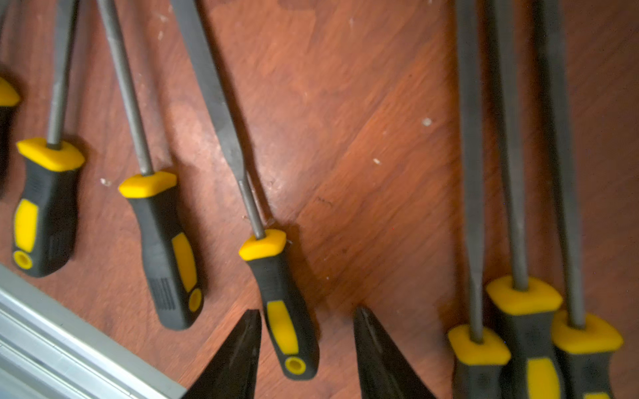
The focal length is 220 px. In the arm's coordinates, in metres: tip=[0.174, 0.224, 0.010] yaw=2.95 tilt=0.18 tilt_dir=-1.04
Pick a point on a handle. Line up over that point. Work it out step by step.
Handle: at (289, 325)
Where the gripper would land: (312, 324)
Gap right in the image ≈ -0.007 m
Gap up in the image ≈ 0.009 m
Image right, in the arm's axes = (cos(yaw), sin(yaw)) = (cos(2.95), sin(2.95)) = (-0.982, 0.190)
Image up, in the arm's axes = (-sin(yaw), cos(yaw)) = (-0.190, -0.982)
Move = gap right × image right + gap up × image up = -0.007 × (-0.982, 0.190) + 0.009 × (-0.190, -0.982) = (0.005, -0.010) m
Goal = tip + move = (0.174, 0.224) + (0.005, -0.010) = (0.179, 0.214) m
Length of the move = √(0.005² + (-0.010)²) = 0.011 m
Already lined up (within 0.02 m)? 0.011 < 0.02, so yes
